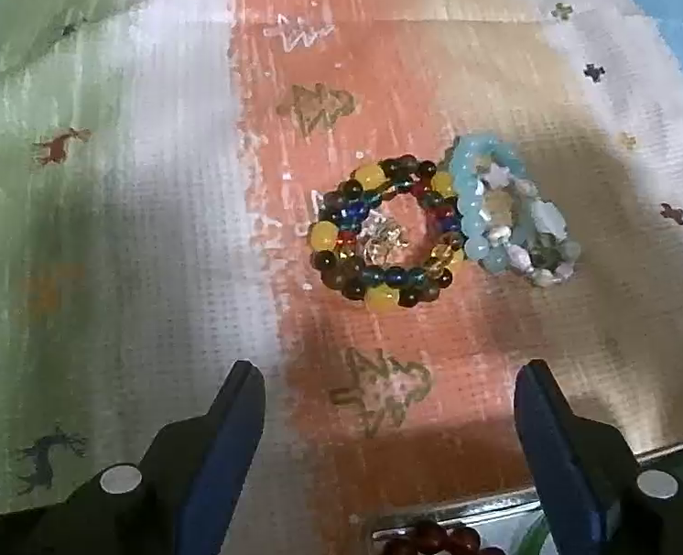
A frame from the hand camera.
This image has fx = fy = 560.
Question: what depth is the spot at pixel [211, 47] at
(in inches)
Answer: ~12in.

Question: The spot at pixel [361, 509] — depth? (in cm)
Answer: ~21cm.

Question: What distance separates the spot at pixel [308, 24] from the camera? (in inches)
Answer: ~13in.

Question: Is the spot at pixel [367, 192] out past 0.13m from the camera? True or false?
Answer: True.

